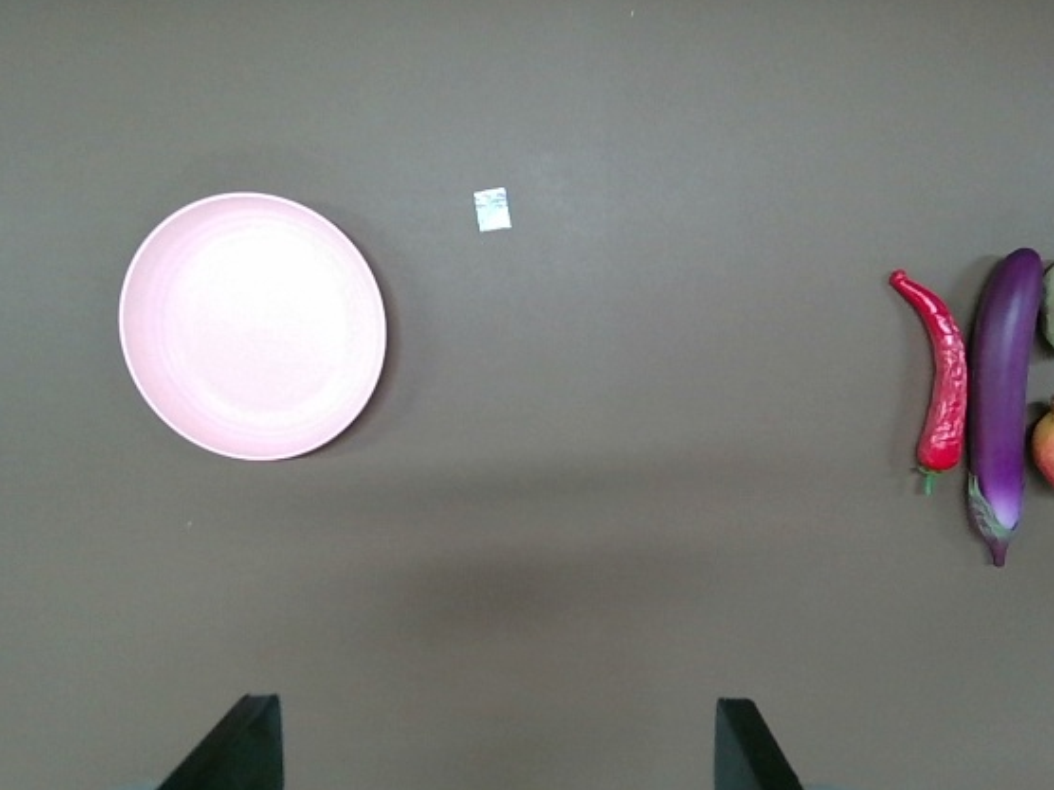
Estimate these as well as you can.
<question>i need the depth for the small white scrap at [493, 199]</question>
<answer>Approximately 55.3 centimetres</answer>
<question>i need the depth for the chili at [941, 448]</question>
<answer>Approximately 56.2 centimetres</answer>
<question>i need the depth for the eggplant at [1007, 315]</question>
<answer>Approximately 54.2 centimetres</answer>
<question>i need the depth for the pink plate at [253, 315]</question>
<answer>Approximately 55.6 centimetres</answer>
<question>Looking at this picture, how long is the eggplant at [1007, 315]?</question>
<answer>Approximately 22.5 centimetres</answer>
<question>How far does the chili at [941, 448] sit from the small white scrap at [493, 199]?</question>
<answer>Approximately 39.1 centimetres</answer>
